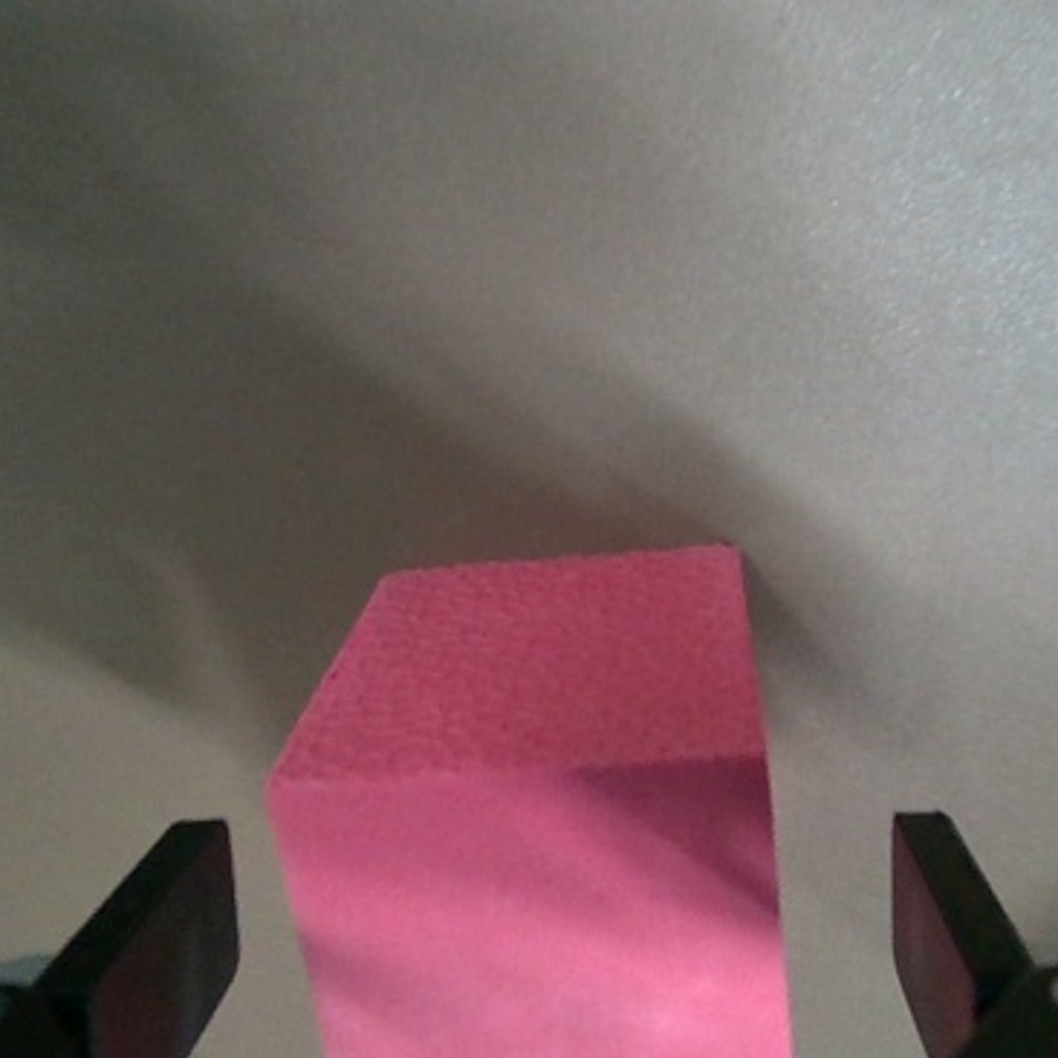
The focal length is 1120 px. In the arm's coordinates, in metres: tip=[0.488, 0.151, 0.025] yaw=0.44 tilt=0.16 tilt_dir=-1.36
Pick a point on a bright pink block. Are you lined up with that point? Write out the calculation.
Bright pink block: pixel (521, 781)
Spot straight below the gripper: (566, 830)
Gap right in the picture ≈ -0.001 m
Gap up in the picture ≈ 0.028 m
Picture right, in the arm's axes = (cos(yaw), sin(yaw)) = (cos(0.44), sin(0.44)) = (0.905, 0.426)
Picture up, in the arm's axes = (-sin(yaw), cos(yaw)) = (-0.426, 0.905)
Move = gap right × picture right + gap up × picture up = -0.001 × (0.905, 0.426) + 0.028 × (-0.426, 0.905) = (-0.013, 0.025) m
Target = tip + move = (0.488, 0.151) + (-0.013, 0.025) = (0.475, 0.176) m
Distance to move = √((-0.013)² + 0.025²) = 0.028 m
Lined up (within 0.02 m)? 0.028 ≥ 0.02, so no
